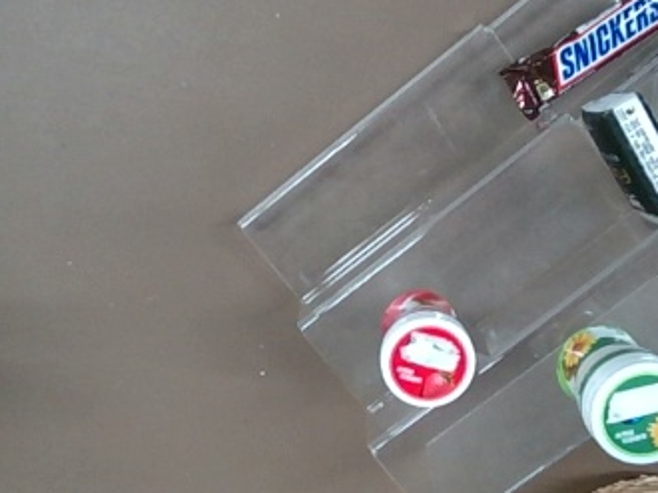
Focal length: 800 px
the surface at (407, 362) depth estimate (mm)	403
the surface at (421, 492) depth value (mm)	591
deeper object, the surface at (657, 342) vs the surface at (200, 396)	surface at (200, 396)
